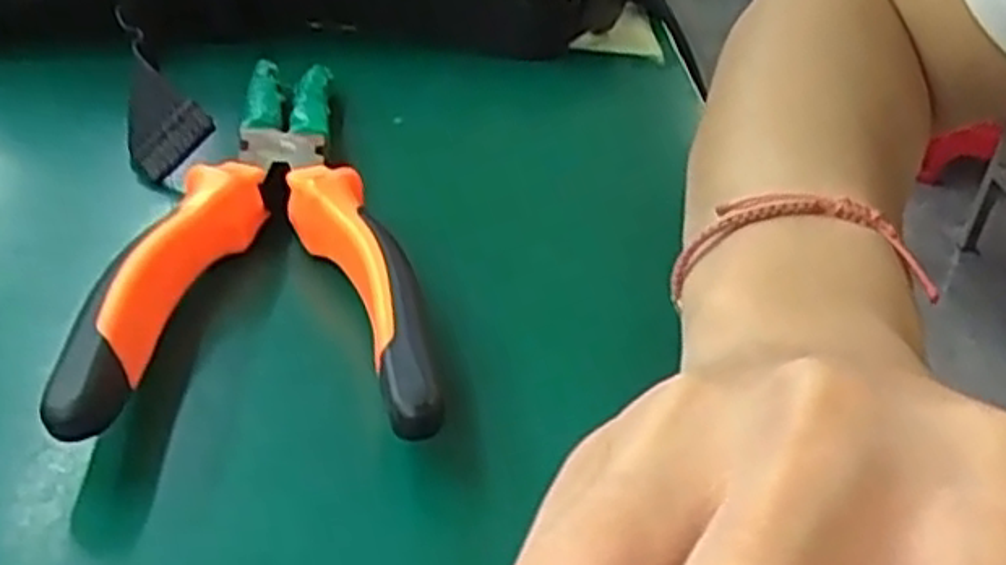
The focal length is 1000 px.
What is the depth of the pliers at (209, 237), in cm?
28.0
